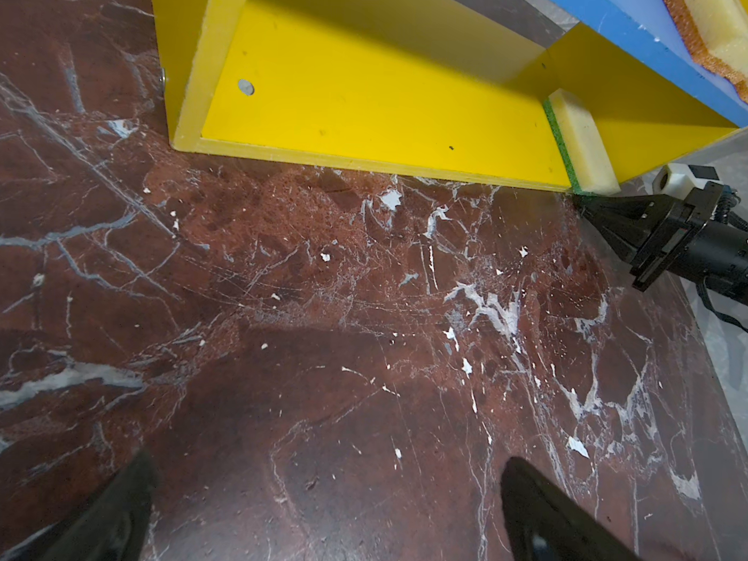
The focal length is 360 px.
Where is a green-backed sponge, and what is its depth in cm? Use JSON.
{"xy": [584, 138], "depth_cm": 40.6}
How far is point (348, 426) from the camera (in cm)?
19.5
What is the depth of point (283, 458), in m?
0.17
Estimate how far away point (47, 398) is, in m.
0.14
